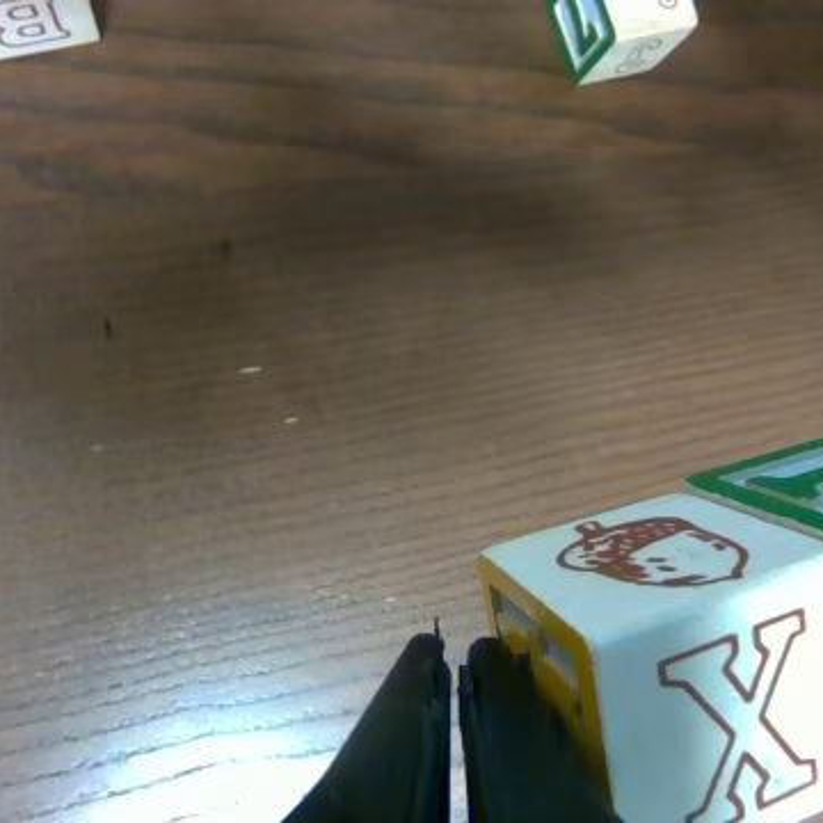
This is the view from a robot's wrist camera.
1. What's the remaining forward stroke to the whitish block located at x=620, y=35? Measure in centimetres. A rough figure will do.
17 cm.
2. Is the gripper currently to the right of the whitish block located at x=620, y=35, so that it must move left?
Nope.
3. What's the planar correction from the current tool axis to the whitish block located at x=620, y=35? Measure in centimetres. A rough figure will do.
Right 5 cm, then up 8 cm.
